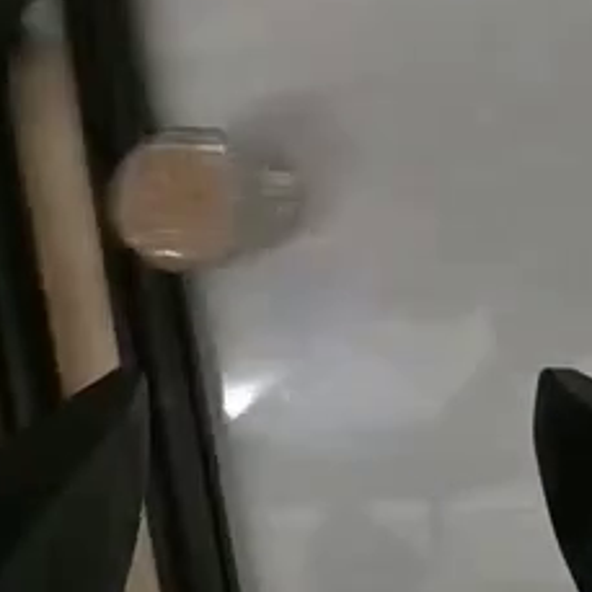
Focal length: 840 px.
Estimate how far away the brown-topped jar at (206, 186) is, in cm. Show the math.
True size ≈ 3.8 cm
Endpoints: (206, 130), (206, 267)
Apparent size = 267 − 130 = 137 px
Distance = focal length × true size / apparent size = 840 × 3.8 / 137 = 23.3 cm
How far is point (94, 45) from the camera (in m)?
0.278
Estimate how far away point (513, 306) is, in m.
0.250
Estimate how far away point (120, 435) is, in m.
0.087
